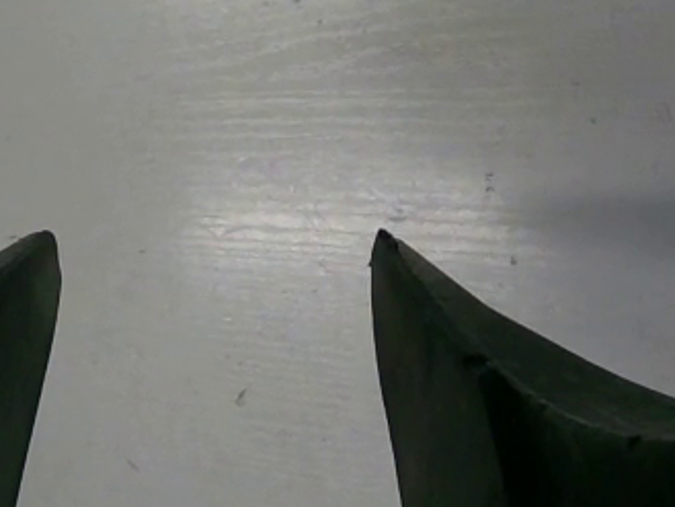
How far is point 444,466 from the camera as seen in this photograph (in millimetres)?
100

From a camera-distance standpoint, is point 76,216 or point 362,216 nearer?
point 362,216

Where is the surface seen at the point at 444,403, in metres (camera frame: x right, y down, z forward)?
(0.012, 0.017, 0.099)

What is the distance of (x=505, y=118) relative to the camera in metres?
0.210

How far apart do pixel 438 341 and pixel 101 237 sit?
194 millimetres

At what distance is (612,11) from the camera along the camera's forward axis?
7.63 inches

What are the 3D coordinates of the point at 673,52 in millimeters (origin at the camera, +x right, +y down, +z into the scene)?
(78, -47, 192)

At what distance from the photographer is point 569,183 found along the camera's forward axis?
0.210m

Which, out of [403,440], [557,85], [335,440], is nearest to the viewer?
[403,440]

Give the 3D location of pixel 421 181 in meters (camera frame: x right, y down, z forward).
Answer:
(0.023, -0.020, 0.224)

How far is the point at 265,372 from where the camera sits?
0.860 ft

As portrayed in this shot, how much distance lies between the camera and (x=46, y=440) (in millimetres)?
310

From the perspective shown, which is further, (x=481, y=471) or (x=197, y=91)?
(x=197, y=91)

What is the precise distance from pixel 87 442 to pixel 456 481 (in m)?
0.237

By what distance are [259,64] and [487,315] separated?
0.142m

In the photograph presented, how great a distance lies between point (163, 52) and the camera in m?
0.240

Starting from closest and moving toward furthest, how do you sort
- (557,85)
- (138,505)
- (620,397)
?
1. (620,397)
2. (557,85)
3. (138,505)

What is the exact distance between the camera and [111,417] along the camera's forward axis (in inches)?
11.55

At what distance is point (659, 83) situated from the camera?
19.5 cm

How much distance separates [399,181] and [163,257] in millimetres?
86

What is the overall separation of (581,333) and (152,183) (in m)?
0.134

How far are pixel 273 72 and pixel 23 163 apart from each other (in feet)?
0.344

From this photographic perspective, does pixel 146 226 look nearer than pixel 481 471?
No
